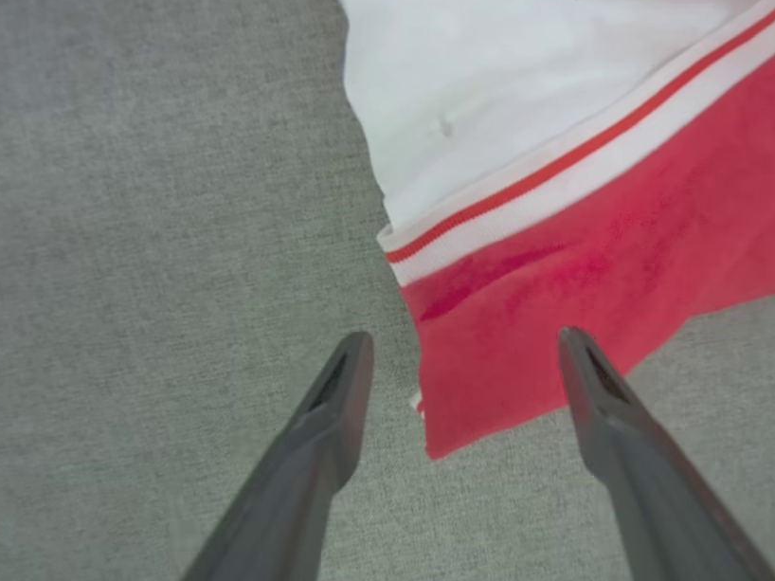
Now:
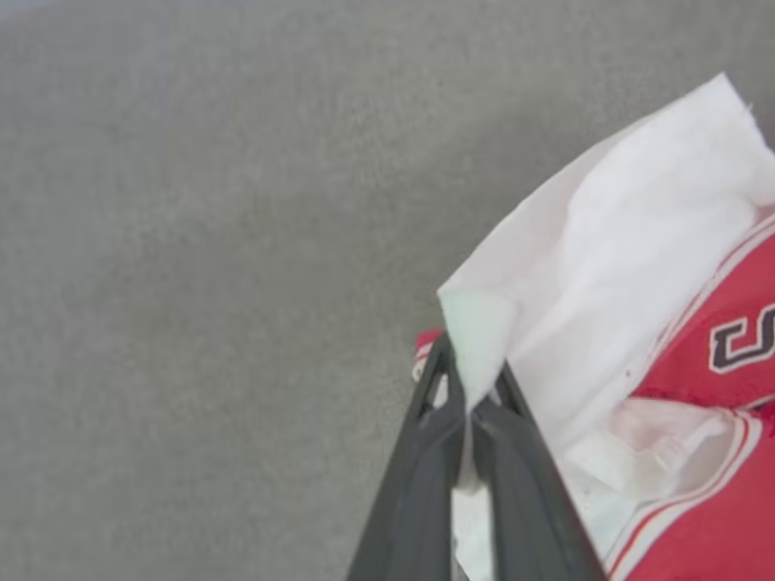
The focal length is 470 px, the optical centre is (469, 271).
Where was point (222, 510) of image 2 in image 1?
[97, 325]
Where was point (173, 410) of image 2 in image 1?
[35, 172]
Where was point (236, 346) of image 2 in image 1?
[135, 84]
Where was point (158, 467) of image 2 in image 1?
[9, 254]
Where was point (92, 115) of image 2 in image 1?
out of view
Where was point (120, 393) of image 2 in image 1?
out of view
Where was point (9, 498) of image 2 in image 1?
out of view
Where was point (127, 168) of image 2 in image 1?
out of view
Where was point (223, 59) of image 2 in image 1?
out of view
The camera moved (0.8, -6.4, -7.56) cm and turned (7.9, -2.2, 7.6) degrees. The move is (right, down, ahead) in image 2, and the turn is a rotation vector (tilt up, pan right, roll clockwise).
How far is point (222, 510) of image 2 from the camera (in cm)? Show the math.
In image 1: (97, 325)
Lens distortion: too large to triangulate
Depth ≈ 23.2 cm
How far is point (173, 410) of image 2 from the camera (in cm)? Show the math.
In image 1: (35, 172)
Lens distortion: too large to triangulate
Depth ≈ 23.8 cm
